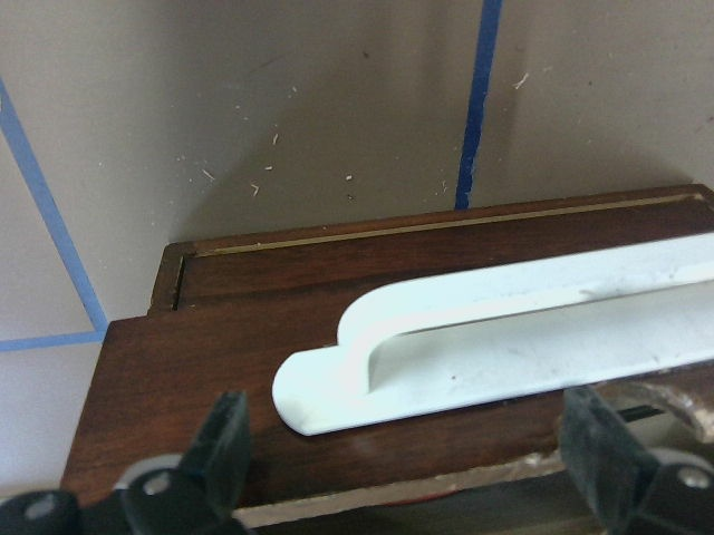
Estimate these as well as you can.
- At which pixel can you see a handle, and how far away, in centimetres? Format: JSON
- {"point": [502, 336], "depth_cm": 19.3}
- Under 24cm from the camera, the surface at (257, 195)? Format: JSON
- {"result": false}
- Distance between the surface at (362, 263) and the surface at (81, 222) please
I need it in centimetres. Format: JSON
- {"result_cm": 16.0}
